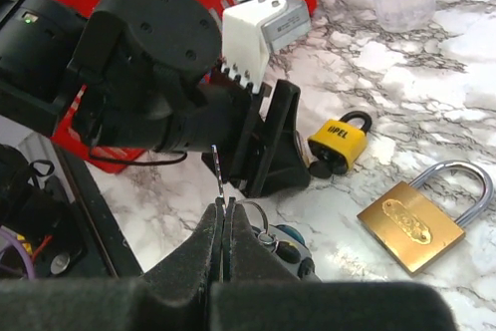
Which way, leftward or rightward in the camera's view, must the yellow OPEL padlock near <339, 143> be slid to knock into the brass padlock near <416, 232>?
Rightward
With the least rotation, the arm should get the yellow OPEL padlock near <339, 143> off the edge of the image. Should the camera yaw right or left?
Left
